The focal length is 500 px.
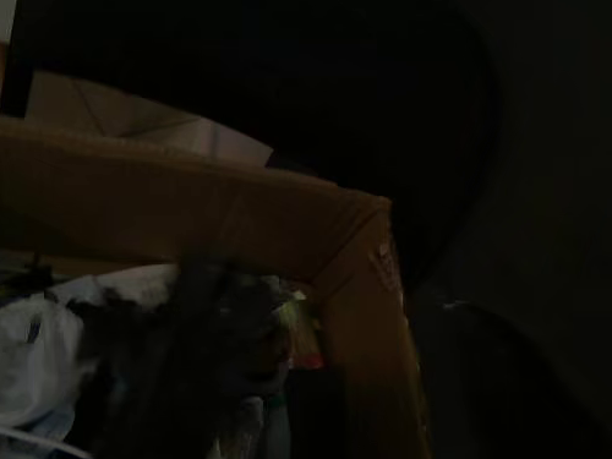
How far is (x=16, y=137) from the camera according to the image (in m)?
0.315

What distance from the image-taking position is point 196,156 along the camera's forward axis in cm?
36.4

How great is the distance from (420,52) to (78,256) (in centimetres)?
33.4

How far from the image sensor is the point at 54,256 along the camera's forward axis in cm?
42.6

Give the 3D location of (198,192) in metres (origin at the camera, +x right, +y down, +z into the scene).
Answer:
(-0.081, -0.028, 0.380)

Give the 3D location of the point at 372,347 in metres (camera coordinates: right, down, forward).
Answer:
(0.054, 0.096, 0.407)

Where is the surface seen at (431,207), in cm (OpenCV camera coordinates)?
(11.5, -2.0, 46.2)

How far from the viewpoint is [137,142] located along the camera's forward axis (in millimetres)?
347

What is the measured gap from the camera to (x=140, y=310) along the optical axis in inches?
12.37

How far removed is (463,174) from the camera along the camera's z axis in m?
0.458

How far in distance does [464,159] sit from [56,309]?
35.0 centimetres

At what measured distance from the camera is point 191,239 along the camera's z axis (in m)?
0.426

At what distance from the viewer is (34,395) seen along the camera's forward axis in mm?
252

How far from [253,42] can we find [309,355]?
0.883ft

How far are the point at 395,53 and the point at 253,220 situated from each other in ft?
0.579

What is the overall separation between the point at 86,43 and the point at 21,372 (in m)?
0.260

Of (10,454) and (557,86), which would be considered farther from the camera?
(557,86)

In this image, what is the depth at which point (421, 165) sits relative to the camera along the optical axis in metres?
0.441

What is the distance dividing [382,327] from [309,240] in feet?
0.334

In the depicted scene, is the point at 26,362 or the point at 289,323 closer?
the point at 26,362

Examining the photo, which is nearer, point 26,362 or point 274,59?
point 26,362
